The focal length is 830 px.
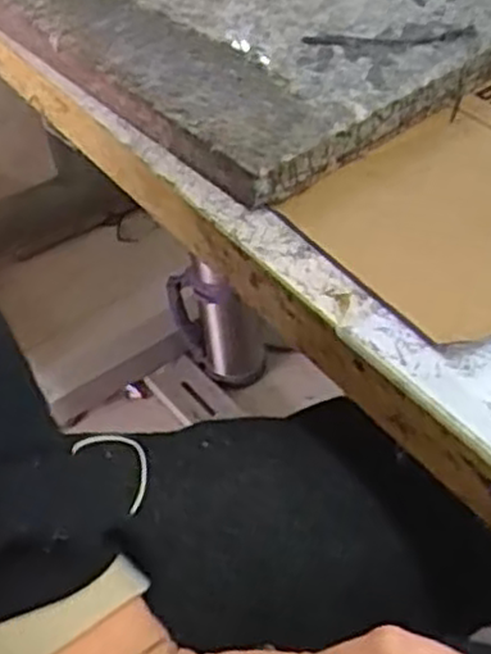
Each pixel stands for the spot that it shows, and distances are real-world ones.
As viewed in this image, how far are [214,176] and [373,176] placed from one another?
79 mm

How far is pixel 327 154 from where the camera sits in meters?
0.392

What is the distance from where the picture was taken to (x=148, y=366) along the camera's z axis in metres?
1.296

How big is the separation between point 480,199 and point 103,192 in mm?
1250

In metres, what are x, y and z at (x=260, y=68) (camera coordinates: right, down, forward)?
(0.008, -0.138, 0.432)

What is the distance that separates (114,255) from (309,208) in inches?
48.91

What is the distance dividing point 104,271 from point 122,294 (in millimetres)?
60

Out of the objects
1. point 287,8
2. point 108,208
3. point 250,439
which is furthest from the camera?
point 108,208

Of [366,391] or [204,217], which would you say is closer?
[366,391]

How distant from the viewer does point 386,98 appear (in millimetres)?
406

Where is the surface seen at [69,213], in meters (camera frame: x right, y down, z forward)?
(-0.343, -0.223, 1.614)

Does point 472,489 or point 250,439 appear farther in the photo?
point 250,439

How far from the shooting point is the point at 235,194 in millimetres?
396

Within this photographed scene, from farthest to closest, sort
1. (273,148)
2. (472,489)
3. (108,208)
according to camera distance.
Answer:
1. (108,208)
2. (273,148)
3. (472,489)

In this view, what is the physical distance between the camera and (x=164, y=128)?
0.421m

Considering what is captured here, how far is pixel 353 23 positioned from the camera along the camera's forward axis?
0.452 metres

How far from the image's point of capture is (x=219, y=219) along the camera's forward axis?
1.282 feet

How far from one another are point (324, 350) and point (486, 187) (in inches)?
4.49

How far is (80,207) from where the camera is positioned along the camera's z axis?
1597mm

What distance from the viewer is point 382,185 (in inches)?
15.69

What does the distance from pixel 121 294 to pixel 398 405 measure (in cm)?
131.8

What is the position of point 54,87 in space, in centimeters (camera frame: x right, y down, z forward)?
(-11.5, -14.4, 49.3)

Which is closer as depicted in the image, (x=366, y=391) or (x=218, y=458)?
(x=366, y=391)
